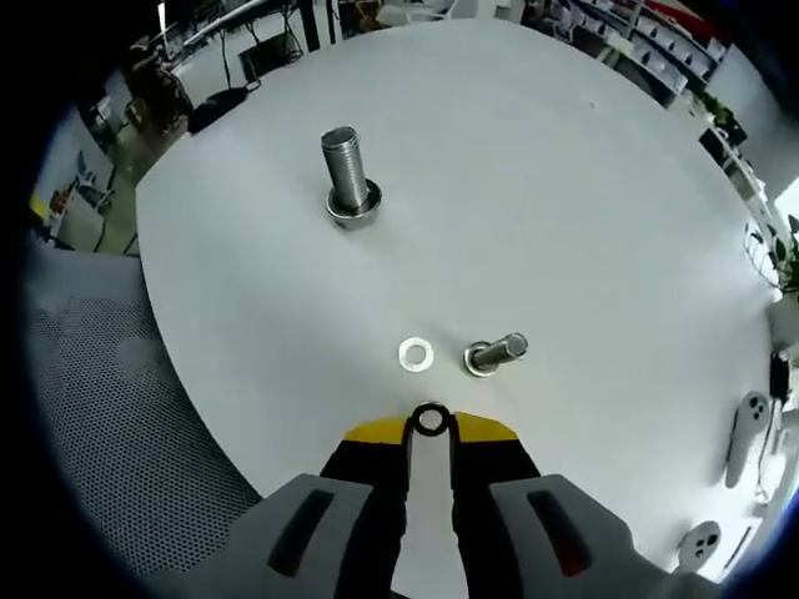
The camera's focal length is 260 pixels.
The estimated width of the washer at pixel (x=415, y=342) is 0.019 meters.
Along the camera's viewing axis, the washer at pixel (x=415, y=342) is 0.147 meters out.
